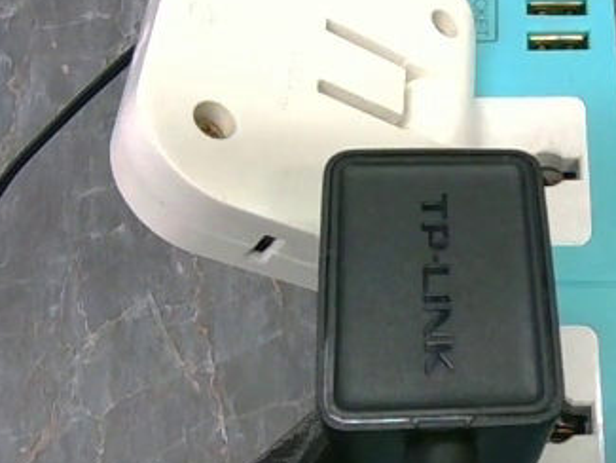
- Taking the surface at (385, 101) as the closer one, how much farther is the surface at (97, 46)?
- About 16.6 centimetres
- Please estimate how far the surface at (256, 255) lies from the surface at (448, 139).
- About 3.9 centimetres
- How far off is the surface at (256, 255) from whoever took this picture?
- About 12.5 centimetres
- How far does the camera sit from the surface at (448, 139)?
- About 14.0 centimetres
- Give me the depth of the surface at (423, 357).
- About 8.5 centimetres
